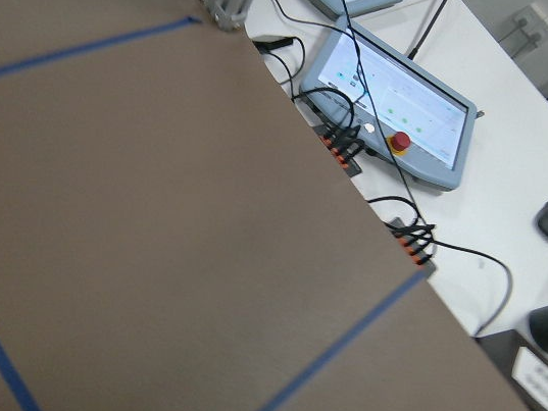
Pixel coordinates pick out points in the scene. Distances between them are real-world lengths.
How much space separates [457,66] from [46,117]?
789 millimetres

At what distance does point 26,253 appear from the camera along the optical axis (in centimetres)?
39.2

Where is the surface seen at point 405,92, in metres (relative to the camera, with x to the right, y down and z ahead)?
(0.223, -0.192, 0.805)

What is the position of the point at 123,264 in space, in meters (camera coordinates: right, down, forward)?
(-0.135, 0.053, 0.421)

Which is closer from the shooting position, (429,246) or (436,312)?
(436,312)

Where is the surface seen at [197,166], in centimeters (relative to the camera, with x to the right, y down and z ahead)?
(-8.0, -4.1, 49.4)

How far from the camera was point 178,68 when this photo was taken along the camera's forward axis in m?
0.54

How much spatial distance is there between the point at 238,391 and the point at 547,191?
29.33 inches

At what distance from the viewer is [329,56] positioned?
30.07 inches

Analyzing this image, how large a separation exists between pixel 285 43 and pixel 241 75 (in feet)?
0.67

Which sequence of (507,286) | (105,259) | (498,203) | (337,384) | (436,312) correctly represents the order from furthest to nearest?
(498,203) → (507,286) → (436,312) → (337,384) → (105,259)

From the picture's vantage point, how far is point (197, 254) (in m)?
0.45

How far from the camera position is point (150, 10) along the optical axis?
55.7 centimetres

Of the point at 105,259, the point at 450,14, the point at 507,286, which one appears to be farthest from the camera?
the point at 450,14

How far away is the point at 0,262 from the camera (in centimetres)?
38.2

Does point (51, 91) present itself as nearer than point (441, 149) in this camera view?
Yes

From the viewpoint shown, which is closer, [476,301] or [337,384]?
[337,384]

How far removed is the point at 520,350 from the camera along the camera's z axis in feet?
1.99

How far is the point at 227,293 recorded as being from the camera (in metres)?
0.45

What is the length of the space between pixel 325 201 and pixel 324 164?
0.05 metres

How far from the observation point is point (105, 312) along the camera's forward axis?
0.40 meters

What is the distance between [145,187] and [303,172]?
18.3cm

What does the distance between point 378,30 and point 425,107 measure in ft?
0.64
